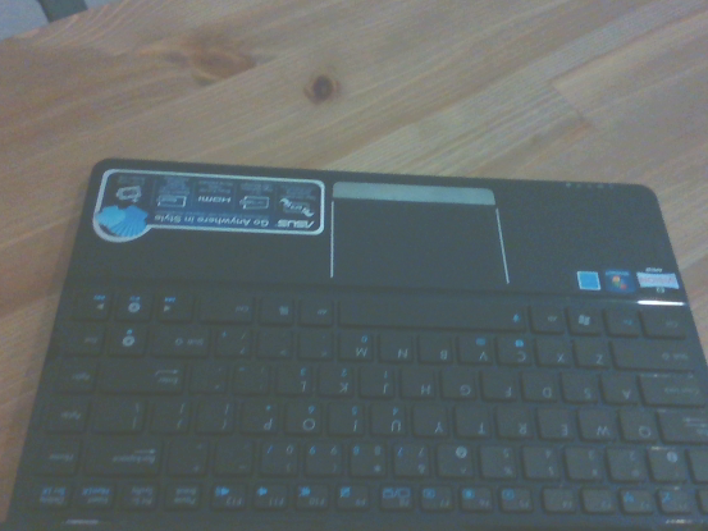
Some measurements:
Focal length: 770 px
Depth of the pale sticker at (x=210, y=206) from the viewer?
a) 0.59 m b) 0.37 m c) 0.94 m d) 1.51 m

b

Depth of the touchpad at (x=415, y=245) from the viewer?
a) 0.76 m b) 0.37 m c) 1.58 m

b

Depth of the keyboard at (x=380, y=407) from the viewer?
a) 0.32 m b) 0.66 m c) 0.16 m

a

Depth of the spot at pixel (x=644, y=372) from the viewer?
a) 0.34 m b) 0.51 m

a

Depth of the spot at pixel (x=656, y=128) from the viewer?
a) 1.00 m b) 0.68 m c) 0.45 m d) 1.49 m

c

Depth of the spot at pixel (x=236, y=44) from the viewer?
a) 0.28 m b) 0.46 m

b

